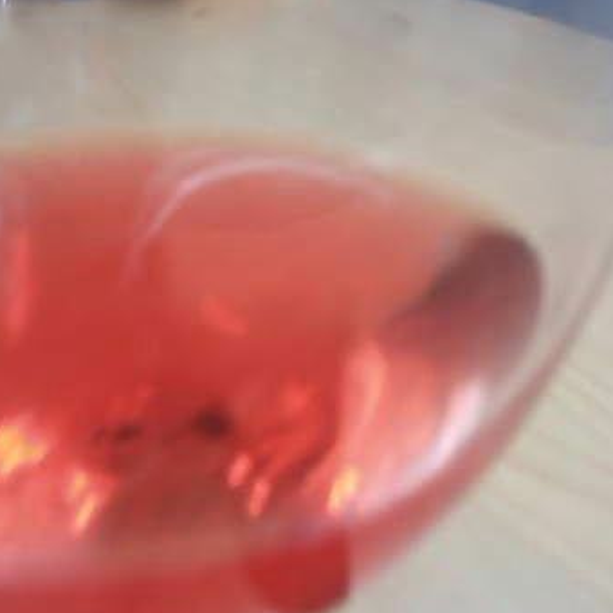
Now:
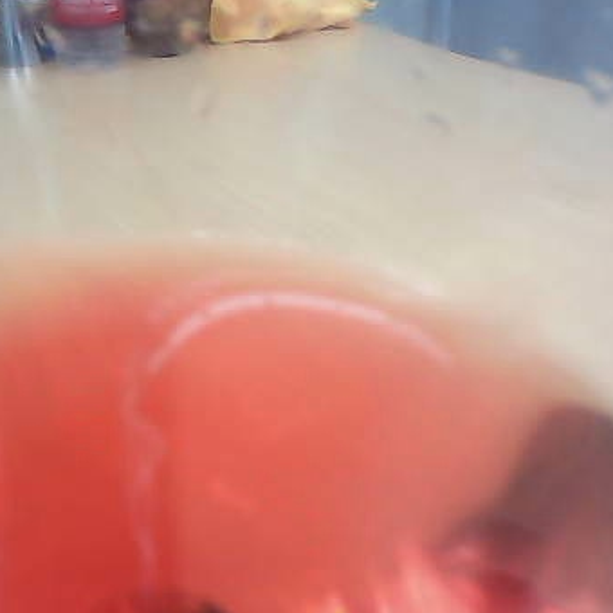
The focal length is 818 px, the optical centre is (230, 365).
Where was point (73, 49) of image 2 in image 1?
out of view
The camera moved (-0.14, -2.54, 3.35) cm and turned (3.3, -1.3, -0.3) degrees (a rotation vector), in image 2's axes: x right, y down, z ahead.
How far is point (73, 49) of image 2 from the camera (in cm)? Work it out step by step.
Match in image 1: out of view, so can't triangulate
Depth ≈ 80.5 cm
